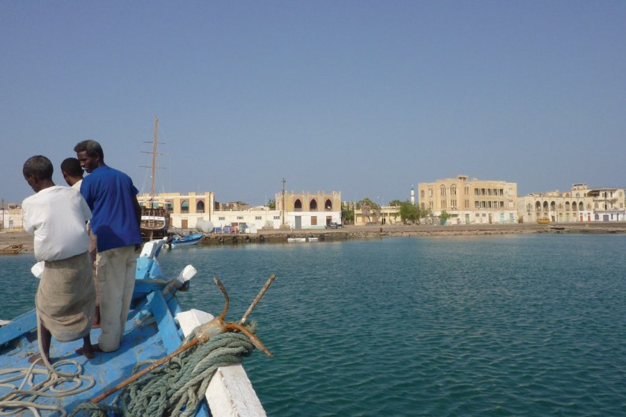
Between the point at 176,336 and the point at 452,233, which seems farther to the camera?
the point at 452,233

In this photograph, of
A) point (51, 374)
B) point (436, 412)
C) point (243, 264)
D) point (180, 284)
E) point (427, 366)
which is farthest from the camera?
point (243, 264)

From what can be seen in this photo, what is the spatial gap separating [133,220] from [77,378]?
1.43 meters

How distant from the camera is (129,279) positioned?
421 cm

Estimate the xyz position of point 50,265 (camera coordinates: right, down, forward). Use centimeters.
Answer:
(-200, 43, 337)

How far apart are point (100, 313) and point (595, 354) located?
10208 millimetres

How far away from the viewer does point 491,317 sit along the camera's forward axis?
1358 cm

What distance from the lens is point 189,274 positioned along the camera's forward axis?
16.9ft

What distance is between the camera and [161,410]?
274 cm

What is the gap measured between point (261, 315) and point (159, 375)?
433 inches

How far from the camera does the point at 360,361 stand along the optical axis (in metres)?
9.26

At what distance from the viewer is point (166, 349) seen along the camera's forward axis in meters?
3.96

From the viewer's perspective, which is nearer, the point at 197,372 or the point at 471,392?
the point at 197,372

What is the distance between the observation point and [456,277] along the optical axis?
2306 centimetres

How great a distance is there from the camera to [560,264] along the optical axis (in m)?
28.8

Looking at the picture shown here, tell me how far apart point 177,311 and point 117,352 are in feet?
3.10

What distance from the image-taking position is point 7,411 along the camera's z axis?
3.03 m

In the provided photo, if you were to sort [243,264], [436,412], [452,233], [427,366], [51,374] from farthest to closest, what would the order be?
[452,233], [243,264], [427,366], [436,412], [51,374]

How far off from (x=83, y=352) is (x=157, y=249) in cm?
276

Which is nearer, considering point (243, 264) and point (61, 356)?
point (61, 356)

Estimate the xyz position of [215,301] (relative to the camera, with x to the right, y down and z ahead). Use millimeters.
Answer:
(-3617, 3487, 16531)

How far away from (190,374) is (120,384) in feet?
2.11

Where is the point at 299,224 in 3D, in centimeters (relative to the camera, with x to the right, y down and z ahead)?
(-243, 292, 7931)
